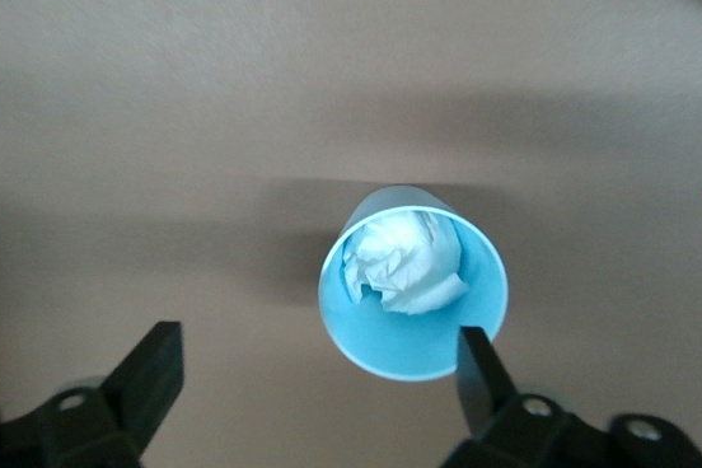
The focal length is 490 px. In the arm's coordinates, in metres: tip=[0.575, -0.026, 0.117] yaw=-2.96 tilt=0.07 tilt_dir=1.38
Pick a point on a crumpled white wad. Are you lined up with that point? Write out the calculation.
Crumpled white wad: at (405, 262)
Where the gripper would land: (331, 290)
Error right in the picture: about 0.035 m
Error up in the picture: about 0.003 m
Picture right, in the arm's axes = (cos(yaw), sin(yaw)) = (cos(-2.96), sin(-2.96)) = (-0.984, -0.181)
Picture up, in the arm's axes = (-sin(yaw), cos(yaw)) = (0.181, -0.984)
Move = error right * picture right + error up * picture up = 0.035 * (-0.984, -0.181) + 0.003 * (0.181, -0.984) = (-0.034, -0.009) m
Goal = tip + move = (0.575, -0.026) + (-0.034, -0.009) = (0.541, -0.035) m
Distance to move = sqrt((-0.034)^2 + (-0.009)^2) = 0.035 m
Lined up (within 0.02 m)? 0.035 >= 0.02, so no
